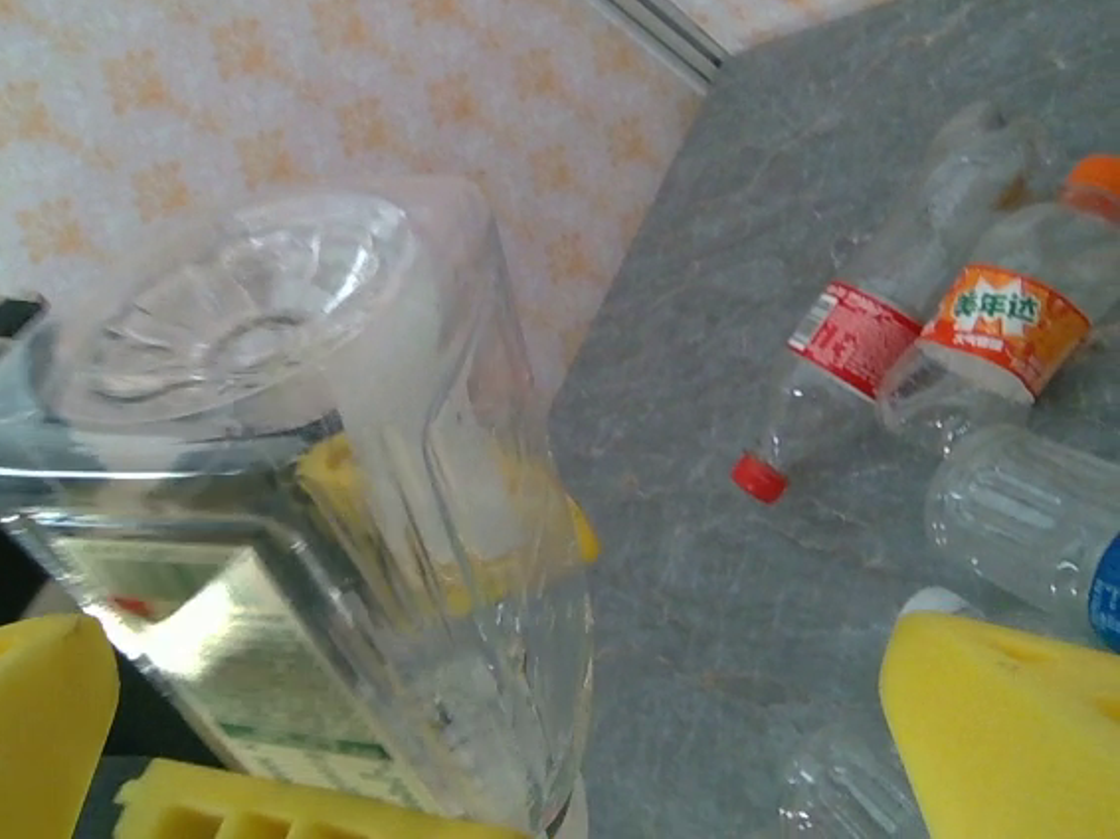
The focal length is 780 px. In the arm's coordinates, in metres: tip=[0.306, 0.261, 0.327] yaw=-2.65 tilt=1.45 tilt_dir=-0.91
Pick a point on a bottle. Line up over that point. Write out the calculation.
Bottle: at (1037, 279)
Where the gripper would land: (497, 648)
Gap right in the picture ≈ 0.066 m
Gap up in the picture ≈ 0.236 m
Picture right, in the arm's axes = (cos(yaw), sin(yaw)) = (cos(-2.65), sin(-2.65)) = (-0.882, -0.472)
Picture up, in the arm's axes = (-sin(yaw), cos(yaw)) = (0.472, -0.882)
Move = gap right · picture right + gap up · picture up = 0.066 · (-0.882, -0.472) + 0.236 · (0.472, -0.882) = (0.053, -0.239) m
New position = tip + move = (0.306, 0.261) + (0.053, -0.239) = (0.359, 0.022) m
Length of the move = √(0.053² + (-0.239)²) = 0.245 m
Already lined up (within 0.02 m)? 0.245 ≥ 0.02, so no
